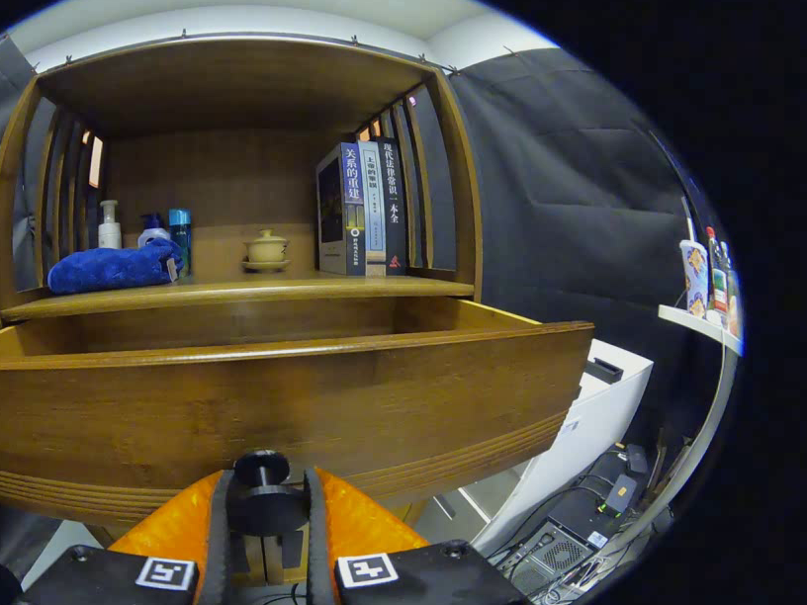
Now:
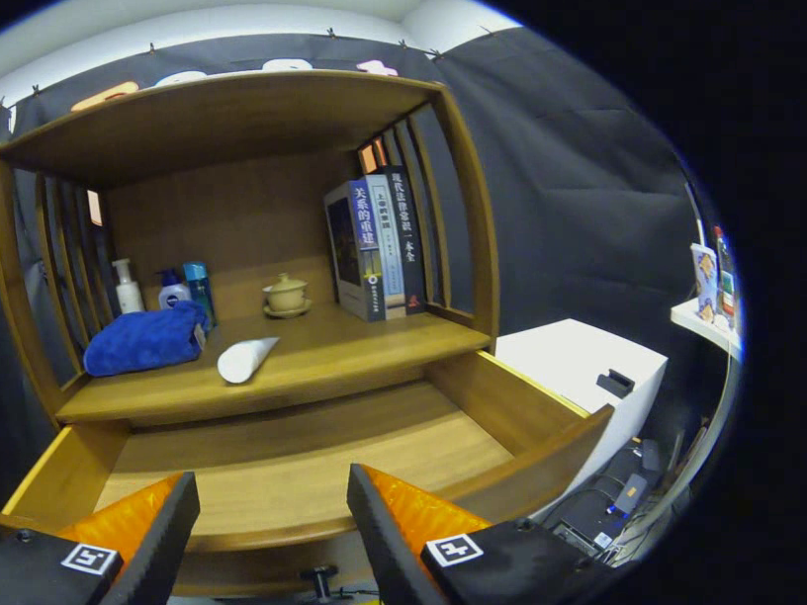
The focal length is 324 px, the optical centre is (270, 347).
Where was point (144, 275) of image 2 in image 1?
[129, 220]
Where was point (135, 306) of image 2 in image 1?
[113, 244]
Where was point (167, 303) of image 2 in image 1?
[145, 243]
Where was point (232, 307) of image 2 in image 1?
[210, 263]
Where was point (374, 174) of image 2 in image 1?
[366, 141]
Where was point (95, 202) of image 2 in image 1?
[97, 156]
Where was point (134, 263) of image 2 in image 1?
[122, 208]
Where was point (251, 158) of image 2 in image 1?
[254, 127]
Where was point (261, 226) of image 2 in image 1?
[251, 188]
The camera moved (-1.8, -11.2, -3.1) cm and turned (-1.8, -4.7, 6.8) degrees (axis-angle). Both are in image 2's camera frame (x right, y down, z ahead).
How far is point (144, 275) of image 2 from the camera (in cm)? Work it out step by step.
In image 1: (129, 220)
Lens distortion: too large to triangulate
Depth by eye ≈ 64.0 cm
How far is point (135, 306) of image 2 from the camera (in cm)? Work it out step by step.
In image 1: (113, 244)
Lens distortion: too large to triangulate
Depth by eye ≈ 60.3 cm
